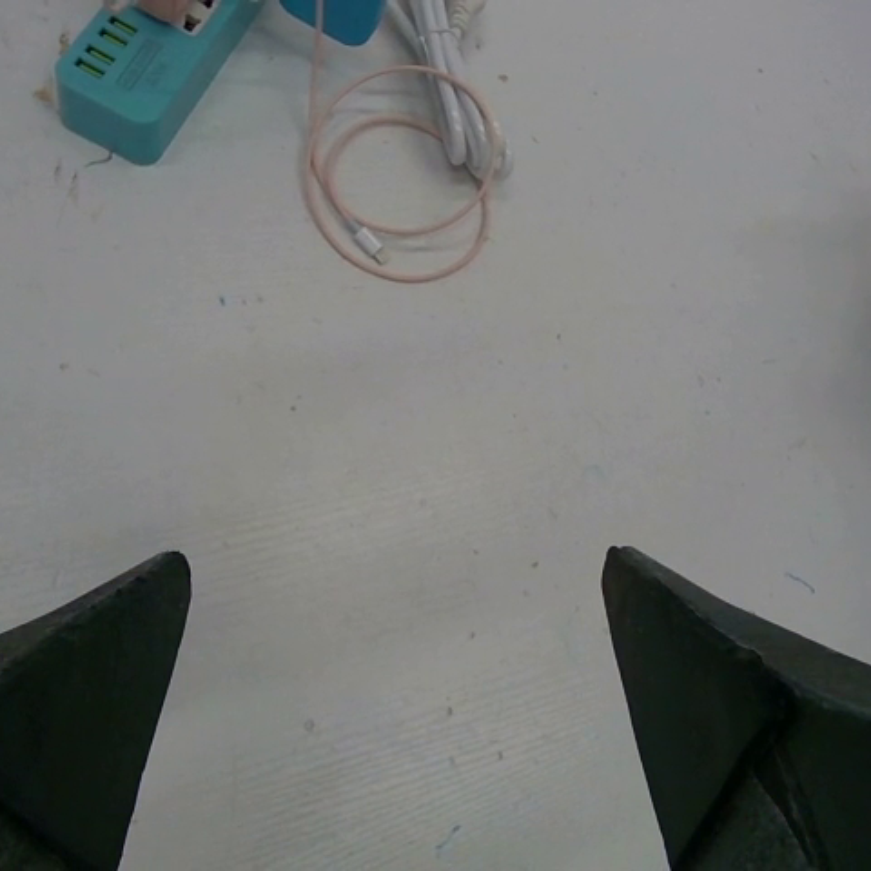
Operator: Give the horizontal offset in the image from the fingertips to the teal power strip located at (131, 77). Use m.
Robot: Left 0.132 m
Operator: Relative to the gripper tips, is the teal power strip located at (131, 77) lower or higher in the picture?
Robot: Higher
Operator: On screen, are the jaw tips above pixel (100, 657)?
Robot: Yes
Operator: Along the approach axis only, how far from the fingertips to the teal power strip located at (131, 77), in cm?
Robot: 26.5 cm
